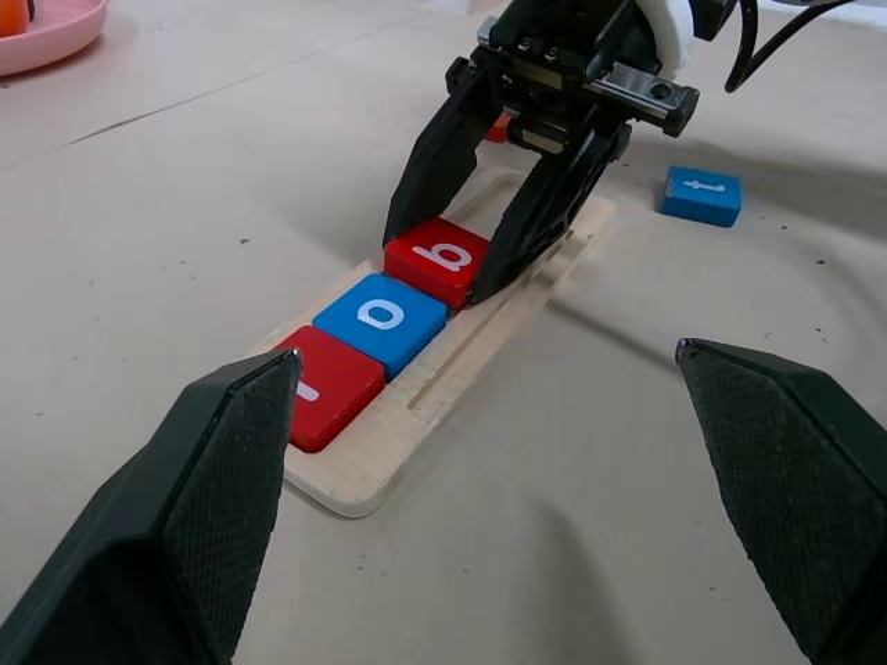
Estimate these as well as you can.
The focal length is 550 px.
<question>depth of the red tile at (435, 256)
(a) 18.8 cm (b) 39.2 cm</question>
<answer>a</answer>
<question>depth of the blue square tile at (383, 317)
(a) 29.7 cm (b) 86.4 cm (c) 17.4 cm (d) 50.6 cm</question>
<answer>c</answer>
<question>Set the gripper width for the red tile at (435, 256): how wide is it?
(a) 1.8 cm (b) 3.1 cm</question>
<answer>b</answer>
